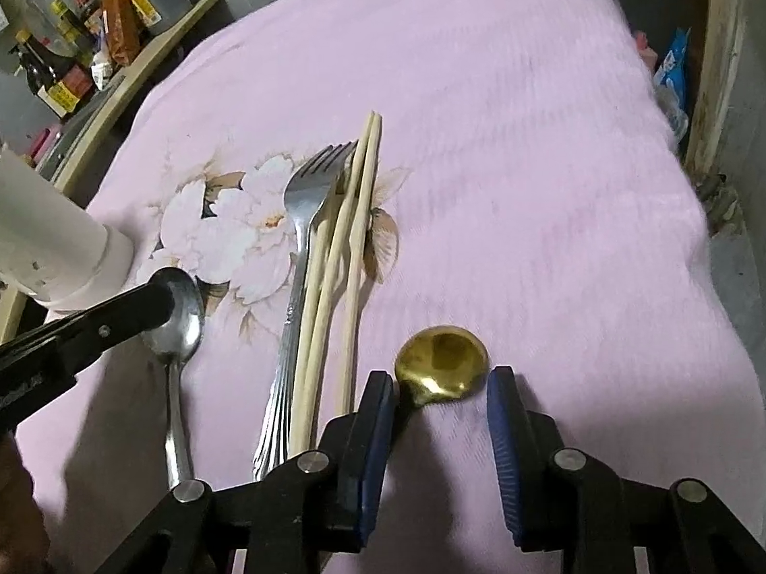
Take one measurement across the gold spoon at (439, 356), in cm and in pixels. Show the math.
Physical size: about 2.4 cm
Opposite edges: (434, 326), (448, 401)
Size in the image = sqrt((448 - 434)^2 + (401 - 326)^2) = 76 px
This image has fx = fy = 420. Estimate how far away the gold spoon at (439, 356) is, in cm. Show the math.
Depth = focal length * physical size / size in the image = 420 * 2.4 / 76 = 13.3 cm
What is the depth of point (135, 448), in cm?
15.5
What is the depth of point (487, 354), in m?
0.133
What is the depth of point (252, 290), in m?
0.175
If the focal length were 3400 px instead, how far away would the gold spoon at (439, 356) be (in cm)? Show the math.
Depth = focal length * physical size / size in the image = 3400 * 2.4 / 76 = 107.4 cm
